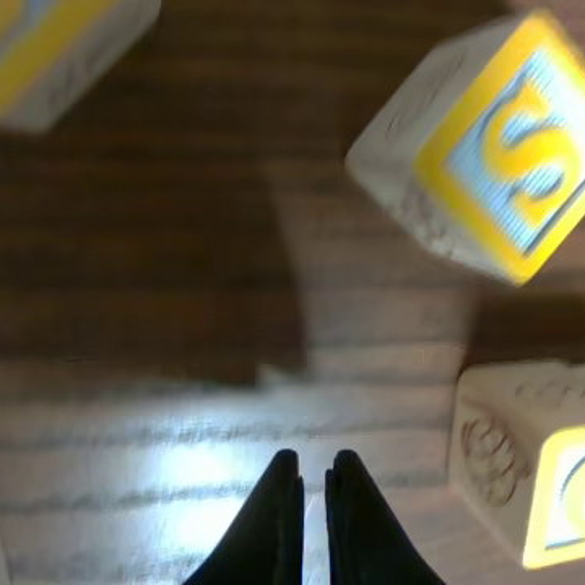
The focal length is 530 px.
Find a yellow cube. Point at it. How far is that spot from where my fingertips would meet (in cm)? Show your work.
Where the fingertips would meet: at (305, 479), depth: about 9.5 cm
Yellow cube: at (493, 148), depth: about 7.8 cm
Ahead = object depth - fingertip depth = 7.8 - 9.5 = -1.7 cm
Right of the fingertips: about 2.8 cm
Down from the fingertips: about -5.5 cm
Straight-line distance = sqrt(ahead^2 + right^2 + down^2) = sqrt((-1.7)^2 + 2.8^2 + (-5.5)^2) = 6.4 cm
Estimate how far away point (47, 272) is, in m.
0.09
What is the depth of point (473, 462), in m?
0.12
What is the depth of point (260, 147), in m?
0.10
